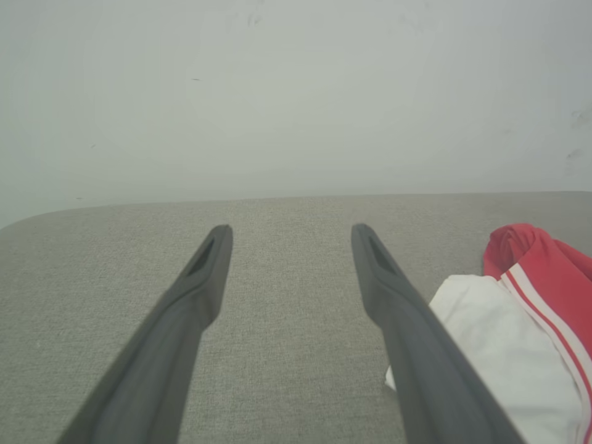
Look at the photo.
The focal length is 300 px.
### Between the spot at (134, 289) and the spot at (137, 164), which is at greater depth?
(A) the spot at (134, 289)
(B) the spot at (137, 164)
(B) the spot at (137, 164)

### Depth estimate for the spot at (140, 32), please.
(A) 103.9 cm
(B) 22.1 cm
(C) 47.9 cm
(C) 47.9 cm

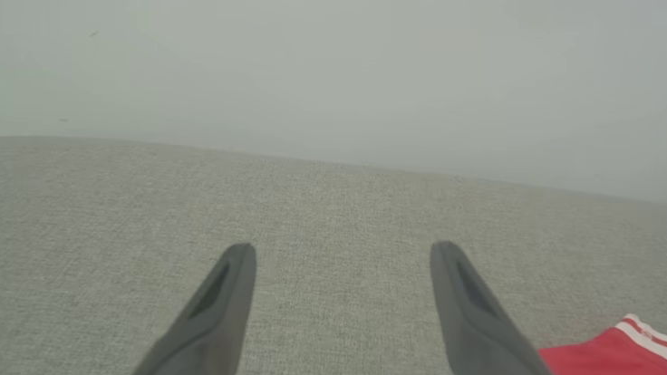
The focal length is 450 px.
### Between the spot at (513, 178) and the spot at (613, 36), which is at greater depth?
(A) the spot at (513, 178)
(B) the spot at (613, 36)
(A) the spot at (513, 178)

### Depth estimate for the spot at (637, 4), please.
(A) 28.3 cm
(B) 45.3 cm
(B) 45.3 cm

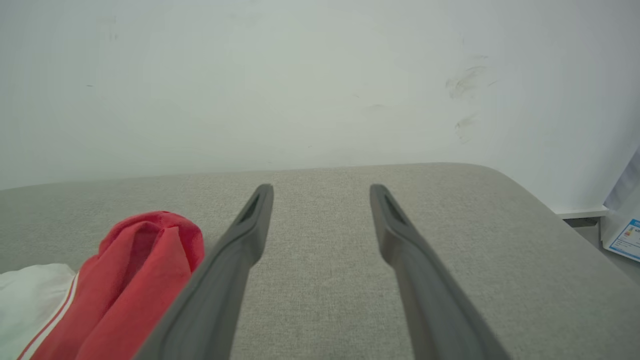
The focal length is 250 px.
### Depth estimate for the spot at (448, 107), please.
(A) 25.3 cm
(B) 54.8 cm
(B) 54.8 cm

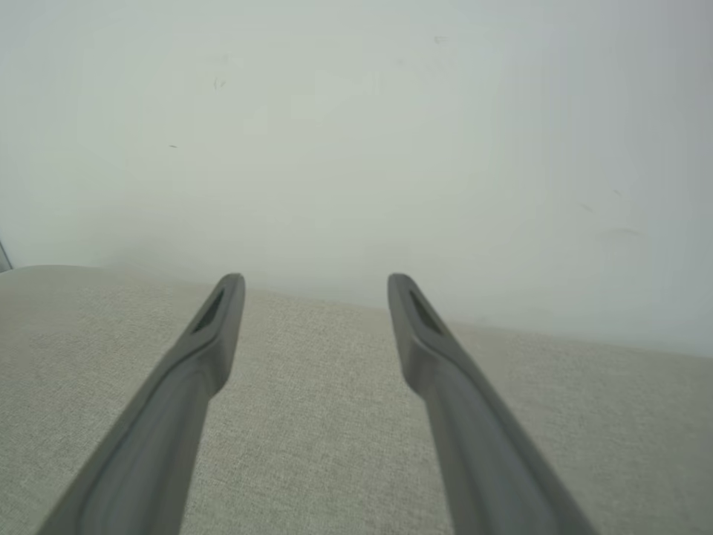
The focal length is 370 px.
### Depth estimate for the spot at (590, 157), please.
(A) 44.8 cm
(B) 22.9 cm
(A) 44.8 cm

